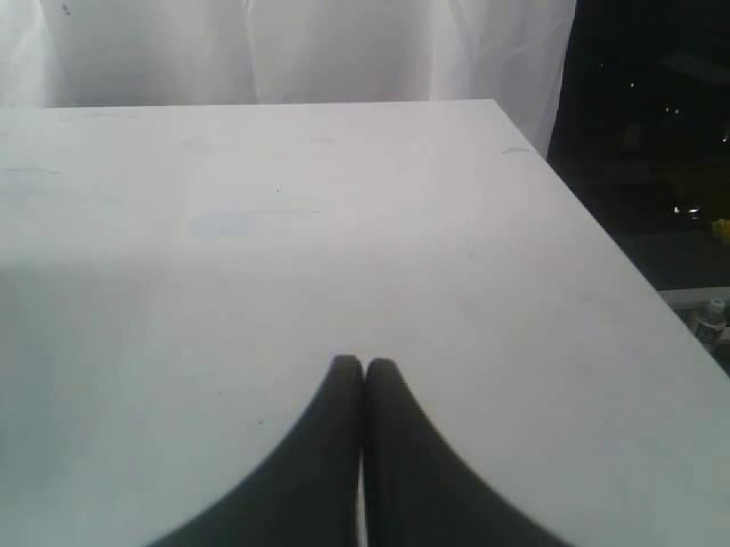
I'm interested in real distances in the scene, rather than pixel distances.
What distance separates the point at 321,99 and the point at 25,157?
14.68 inches

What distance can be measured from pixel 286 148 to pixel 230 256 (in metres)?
0.207

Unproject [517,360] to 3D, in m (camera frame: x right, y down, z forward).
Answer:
(0.095, 0.069, 0.350)

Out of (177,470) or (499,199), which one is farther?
(499,199)

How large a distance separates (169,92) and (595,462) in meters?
0.688

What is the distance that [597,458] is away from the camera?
0.292 m

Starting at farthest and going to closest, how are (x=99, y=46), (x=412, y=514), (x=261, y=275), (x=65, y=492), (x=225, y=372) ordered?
1. (x=99, y=46)
2. (x=261, y=275)
3. (x=225, y=372)
4. (x=65, y=492)
5. (x=412, y=514)

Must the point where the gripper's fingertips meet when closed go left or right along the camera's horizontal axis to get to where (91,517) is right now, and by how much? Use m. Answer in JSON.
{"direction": "left", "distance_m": 0.129}

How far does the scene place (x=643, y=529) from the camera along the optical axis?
26.1cm

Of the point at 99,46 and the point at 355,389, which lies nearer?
the point at 355,389

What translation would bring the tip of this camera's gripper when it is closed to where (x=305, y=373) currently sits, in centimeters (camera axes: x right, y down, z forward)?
(-3.6, 4.4, 22.5)

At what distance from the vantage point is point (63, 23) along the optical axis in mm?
704

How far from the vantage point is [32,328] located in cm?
38.1

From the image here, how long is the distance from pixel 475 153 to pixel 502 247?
0.181 m

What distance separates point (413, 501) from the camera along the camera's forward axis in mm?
68

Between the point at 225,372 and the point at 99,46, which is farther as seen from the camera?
the point at 99,46

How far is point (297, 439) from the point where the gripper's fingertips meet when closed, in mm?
39

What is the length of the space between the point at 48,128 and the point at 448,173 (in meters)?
0.477

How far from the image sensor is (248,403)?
1.069ft

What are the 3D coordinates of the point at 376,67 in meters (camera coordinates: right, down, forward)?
(0.018, -0.251, 0.780)

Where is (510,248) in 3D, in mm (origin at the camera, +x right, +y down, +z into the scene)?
(117, 0, 451)

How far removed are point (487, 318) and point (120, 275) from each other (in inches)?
10.80

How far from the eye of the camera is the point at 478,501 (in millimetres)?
69

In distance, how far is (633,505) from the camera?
27.0 centimetres

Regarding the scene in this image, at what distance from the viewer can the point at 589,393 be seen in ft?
1.074

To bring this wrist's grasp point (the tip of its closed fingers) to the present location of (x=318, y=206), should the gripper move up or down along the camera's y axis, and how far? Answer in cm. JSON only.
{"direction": "up", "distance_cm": 7.0}

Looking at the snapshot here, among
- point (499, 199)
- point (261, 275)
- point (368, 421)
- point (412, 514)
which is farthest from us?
point (499, 199)
